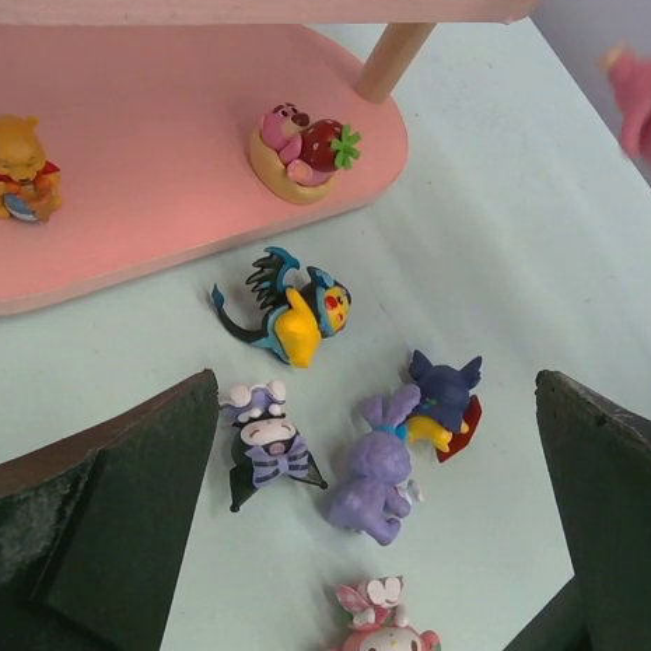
To grasp the yellow bear at column 16, row 168, the jaws have to slide left.
The gripper's remaining advance to be level with the pink bear at column 644, row 83 is 14.9 cm.
The side-to-side move that centers the gripper on the red-pink-yellow toy at column 380, row 622 is 0.2 cm right.
To be level with the yellow bear at column 16, row 168, the gripper must still advance 12.3 cm.
To be in line with the pink bear at column 644, row 83, the fingertips should slide 11.8 cm right.
